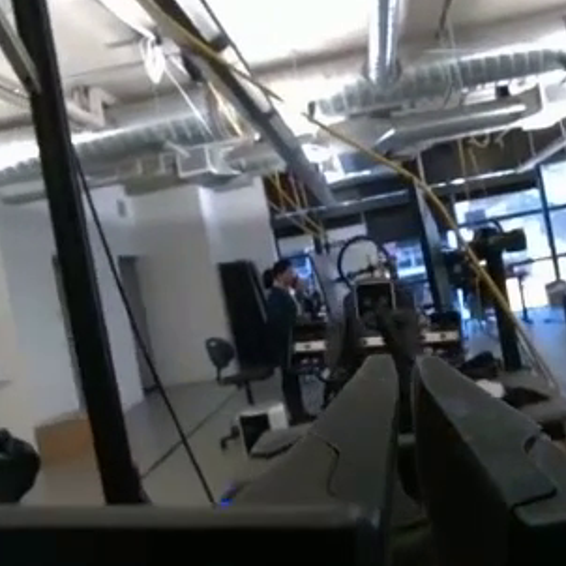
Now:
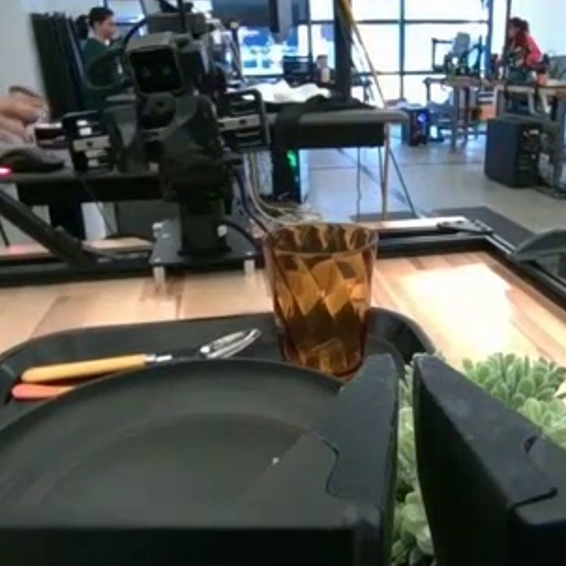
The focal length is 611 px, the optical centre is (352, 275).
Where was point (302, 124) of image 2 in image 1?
hidden
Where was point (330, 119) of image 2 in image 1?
hidden
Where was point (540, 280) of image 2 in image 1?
out of view
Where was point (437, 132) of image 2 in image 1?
out of view
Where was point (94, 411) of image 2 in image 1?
out of view
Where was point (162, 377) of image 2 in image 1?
out of view
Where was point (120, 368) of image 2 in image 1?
out of view
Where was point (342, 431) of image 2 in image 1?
on the gripper
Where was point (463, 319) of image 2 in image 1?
out of view
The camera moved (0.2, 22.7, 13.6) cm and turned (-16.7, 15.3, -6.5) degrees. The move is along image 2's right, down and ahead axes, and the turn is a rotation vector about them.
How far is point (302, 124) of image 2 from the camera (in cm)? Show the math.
Match in image 1: hidden, so can't triangulate
Estimated depth ~ 113.2 cm
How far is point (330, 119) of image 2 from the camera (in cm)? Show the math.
Match in image 1: hidden, so can't triangulate
Estimated depth ~ 115.4 cm
